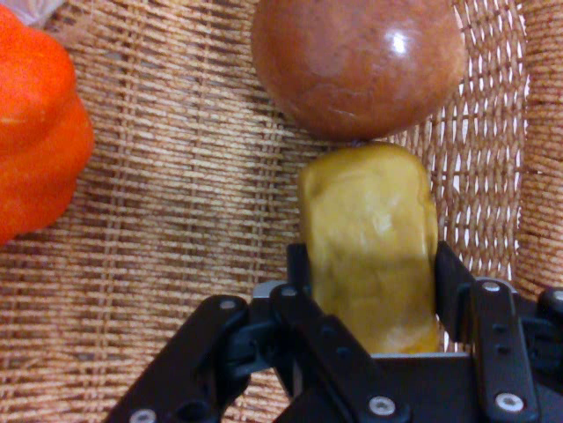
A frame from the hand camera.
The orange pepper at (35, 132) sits 16.0 centimetres from the camera.
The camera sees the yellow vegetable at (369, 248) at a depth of 18.0 centimetres.
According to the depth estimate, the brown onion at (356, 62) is 17.6 centimetres from the camera.
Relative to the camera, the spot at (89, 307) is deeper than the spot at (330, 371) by 10.9 centimetres.
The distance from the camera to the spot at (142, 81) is 22.3 centimetres.
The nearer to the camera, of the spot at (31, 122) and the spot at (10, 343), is the spot at (31, 122).
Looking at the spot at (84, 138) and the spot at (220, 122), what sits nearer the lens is the spot at (84, 138).
